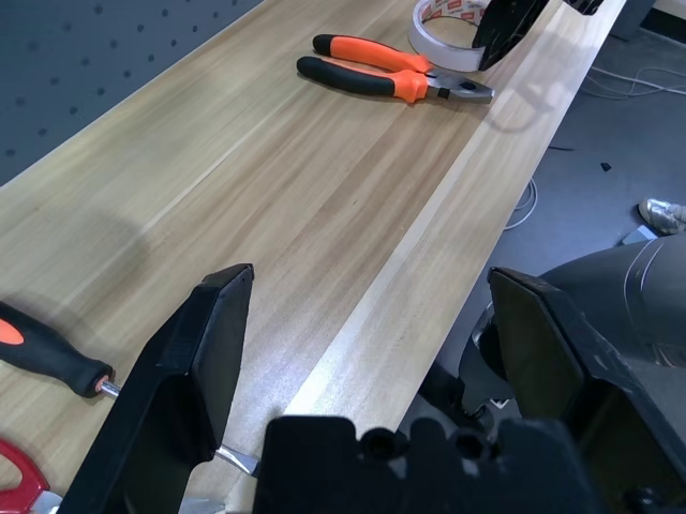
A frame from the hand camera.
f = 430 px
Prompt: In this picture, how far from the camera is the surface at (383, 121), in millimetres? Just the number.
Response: 322

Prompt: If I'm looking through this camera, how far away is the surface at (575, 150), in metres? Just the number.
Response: 1.166

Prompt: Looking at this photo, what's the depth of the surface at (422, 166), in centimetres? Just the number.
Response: 30.2

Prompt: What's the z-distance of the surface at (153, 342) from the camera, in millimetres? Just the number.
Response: 87

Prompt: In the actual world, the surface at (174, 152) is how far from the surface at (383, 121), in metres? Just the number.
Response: 0.155

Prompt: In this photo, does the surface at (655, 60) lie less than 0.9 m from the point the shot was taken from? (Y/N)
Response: N

